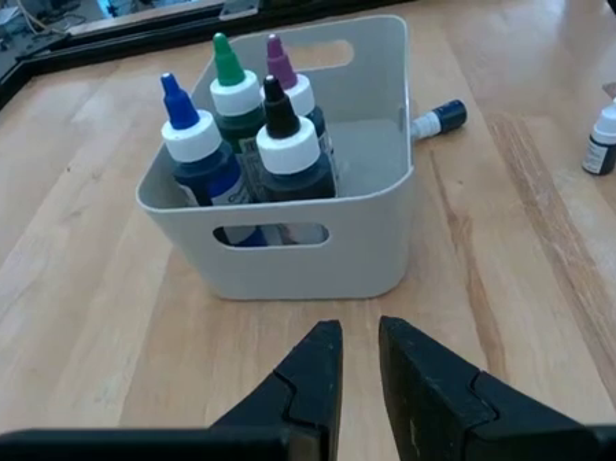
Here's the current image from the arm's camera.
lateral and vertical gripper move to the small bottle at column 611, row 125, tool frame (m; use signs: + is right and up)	[0.163, 0.037]
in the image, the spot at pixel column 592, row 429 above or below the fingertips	below
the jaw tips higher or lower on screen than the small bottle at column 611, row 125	lower
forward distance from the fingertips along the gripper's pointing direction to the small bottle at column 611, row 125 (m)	0.172
